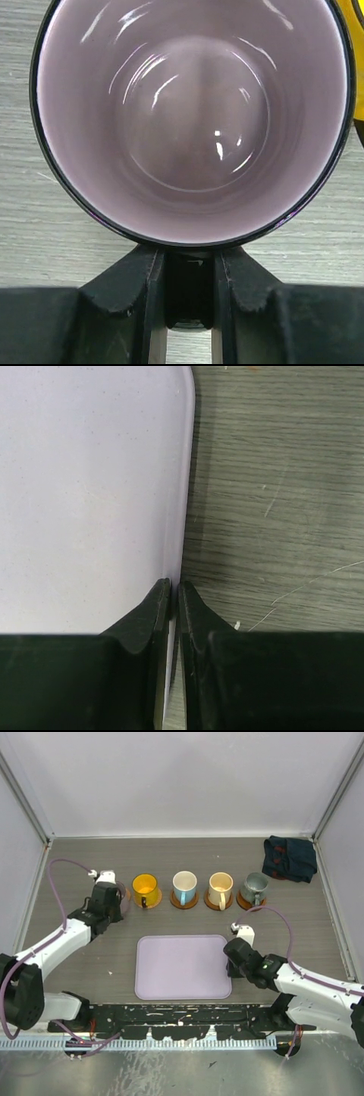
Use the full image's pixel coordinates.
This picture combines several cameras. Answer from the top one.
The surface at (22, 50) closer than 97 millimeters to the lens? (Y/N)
N
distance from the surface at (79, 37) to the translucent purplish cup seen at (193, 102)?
Around 47 millimeters
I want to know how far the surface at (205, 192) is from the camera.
Around 139 millimeters
